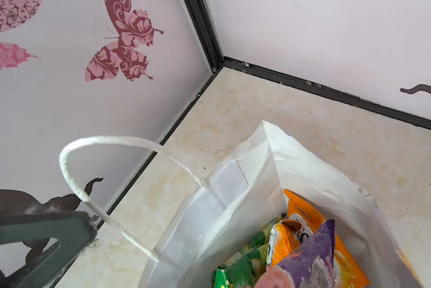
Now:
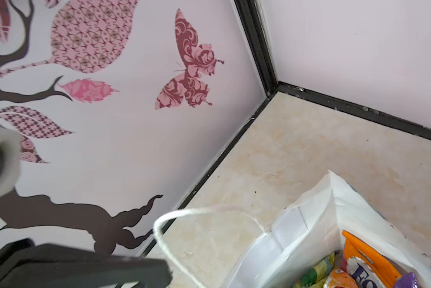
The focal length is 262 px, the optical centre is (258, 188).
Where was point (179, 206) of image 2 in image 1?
[123, 189]
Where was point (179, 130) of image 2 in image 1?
[117, 106]
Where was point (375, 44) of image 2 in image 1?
[313, 16]
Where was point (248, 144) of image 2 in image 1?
[194, 120]
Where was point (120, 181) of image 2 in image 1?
[48, 163]
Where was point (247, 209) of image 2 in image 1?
[197, 186]
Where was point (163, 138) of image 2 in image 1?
[98, 114]
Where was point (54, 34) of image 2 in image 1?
out of view
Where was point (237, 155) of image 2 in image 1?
[183, 131]
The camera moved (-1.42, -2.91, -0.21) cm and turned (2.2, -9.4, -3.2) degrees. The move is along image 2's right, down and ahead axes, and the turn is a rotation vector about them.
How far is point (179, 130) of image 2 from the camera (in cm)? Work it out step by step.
Match in image 1: (117, 106)
Lens distortion: small, but non-square pixels can throw off triangulation
Depth by eye: about 58.9 cm
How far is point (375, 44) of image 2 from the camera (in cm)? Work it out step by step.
Match in image 1: (313, 16)
Lens distortion: small, but non-square pixels can throw off triangulation
Depth by eye: about 47.8 cm
